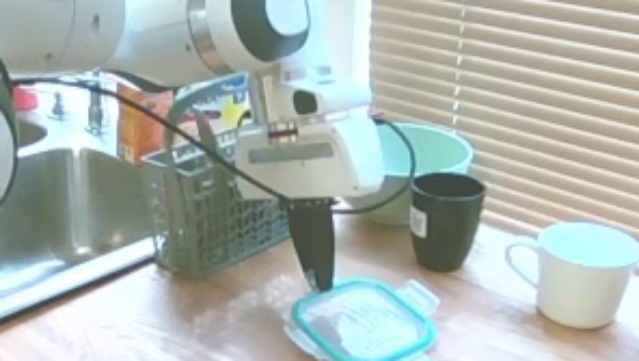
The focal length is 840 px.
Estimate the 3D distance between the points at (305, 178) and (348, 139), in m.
0.08
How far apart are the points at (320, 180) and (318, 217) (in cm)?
4.7
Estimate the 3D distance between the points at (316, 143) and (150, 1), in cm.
20.2
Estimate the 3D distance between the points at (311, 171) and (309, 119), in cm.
5.4
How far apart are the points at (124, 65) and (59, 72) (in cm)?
20.9
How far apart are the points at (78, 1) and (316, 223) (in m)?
0.39
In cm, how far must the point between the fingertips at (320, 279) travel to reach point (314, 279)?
1.1
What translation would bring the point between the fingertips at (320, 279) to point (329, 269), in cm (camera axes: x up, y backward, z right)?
1.1, 0.9, 0.9
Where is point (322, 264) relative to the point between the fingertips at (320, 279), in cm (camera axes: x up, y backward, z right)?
1.5, 1.6, 0.1
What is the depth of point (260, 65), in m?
0.75
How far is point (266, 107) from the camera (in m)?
0.82
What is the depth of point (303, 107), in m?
0.80
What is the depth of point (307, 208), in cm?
86.5
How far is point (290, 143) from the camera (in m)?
0.85
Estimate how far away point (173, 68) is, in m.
0.77
